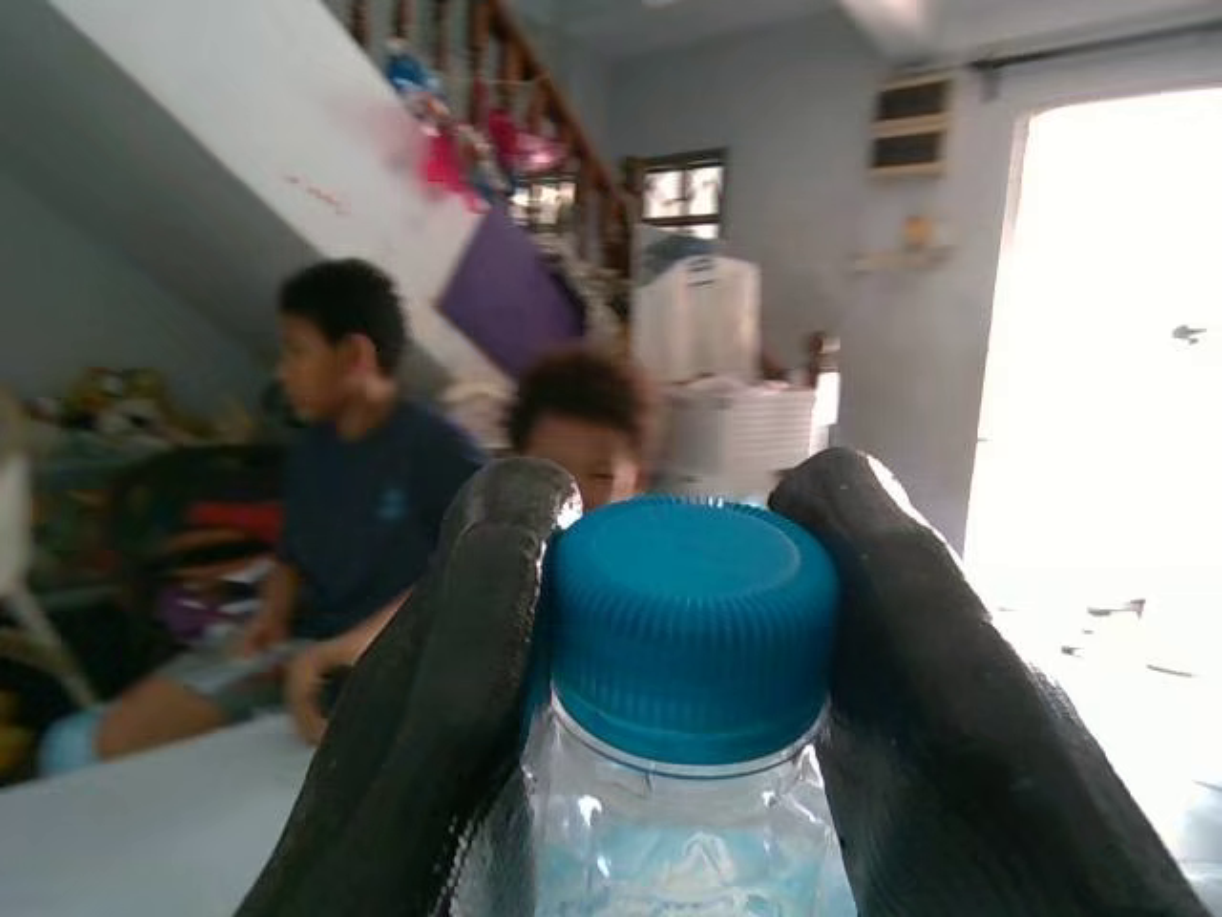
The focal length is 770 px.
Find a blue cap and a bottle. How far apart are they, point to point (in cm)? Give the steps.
Blue cap: pixel (694, 606), depth ≈ 6.7 cm
Bottle: pixel (676, 788), depth ≈ 7.4 cm
Gap across the image ≈ 1.9 cm
Depth gap = 7.4 − 6.7 = 0.7 cm
Distance = √(gap across the image² + depth gap²) = √(1.9² + 0.7²) = 2.0 cm
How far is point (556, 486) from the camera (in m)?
0.088
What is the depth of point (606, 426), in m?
0.876
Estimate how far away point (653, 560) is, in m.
0.074
